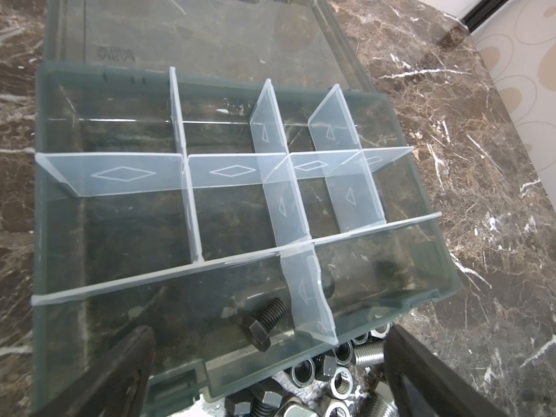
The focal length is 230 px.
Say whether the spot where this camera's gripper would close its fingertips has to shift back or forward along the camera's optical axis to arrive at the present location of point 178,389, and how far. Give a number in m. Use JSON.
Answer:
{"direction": "forward", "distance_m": 0.029}

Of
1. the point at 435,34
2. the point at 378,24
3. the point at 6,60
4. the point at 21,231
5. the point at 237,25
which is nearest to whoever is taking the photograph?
the point at 21,231

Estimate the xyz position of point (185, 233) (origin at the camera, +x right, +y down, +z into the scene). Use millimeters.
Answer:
(-73, 19, 181)

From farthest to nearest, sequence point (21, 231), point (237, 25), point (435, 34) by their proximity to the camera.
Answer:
point (435, 34)
point (237, 25)
point (21, 231)

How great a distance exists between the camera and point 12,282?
13.6 cm

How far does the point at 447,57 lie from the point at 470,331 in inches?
17.95

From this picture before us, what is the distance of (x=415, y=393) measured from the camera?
3.14 inches

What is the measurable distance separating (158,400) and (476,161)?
49.5cm

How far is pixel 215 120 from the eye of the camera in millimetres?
219

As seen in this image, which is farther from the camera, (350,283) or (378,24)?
(378,24)

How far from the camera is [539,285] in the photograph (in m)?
0.354

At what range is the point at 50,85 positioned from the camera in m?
0.137

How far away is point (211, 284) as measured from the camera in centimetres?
17.9

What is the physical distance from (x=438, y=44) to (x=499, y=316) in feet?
1.487

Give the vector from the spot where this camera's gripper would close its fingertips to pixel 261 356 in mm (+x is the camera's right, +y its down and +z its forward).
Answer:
(-6, 43, 65)

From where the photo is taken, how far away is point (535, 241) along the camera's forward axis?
387 mm

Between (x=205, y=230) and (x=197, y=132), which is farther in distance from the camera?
(x=197, y=132)

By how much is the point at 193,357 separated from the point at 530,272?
0.467m

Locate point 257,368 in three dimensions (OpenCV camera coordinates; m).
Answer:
(-0.012, 0.089, 0.140)

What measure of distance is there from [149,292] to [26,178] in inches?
4.42

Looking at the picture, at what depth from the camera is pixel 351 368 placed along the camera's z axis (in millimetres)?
206

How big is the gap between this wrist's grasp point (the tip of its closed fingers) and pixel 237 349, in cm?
9.6

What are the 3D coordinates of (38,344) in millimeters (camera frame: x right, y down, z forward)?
(-109, 58, 101)

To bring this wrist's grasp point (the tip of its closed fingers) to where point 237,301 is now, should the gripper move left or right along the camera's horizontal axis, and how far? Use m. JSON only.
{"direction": "left", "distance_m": 0.027}

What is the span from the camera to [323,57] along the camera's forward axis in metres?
0.316

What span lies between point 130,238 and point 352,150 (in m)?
0.186
